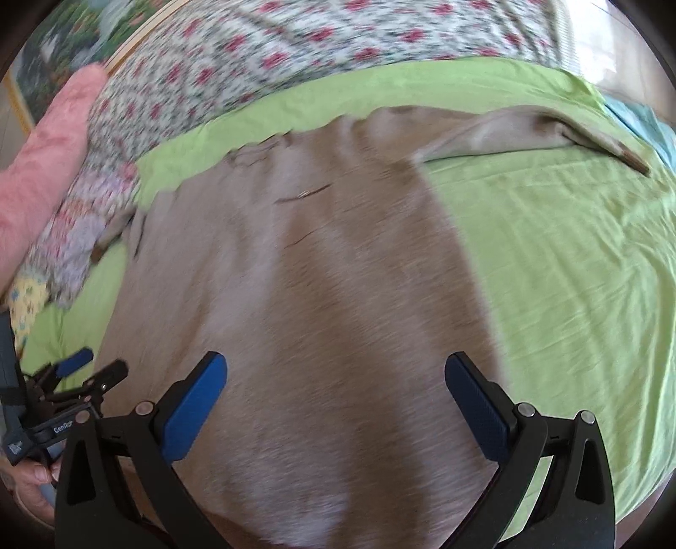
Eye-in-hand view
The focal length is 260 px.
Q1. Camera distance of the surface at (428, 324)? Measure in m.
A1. 0.152

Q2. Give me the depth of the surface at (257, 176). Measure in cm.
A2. 36.0

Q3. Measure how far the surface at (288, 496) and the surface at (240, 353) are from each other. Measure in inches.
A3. 4.4

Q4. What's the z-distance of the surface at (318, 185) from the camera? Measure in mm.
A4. 304

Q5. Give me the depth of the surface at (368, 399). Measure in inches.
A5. 5.4

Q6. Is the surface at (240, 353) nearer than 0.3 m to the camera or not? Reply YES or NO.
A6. YES

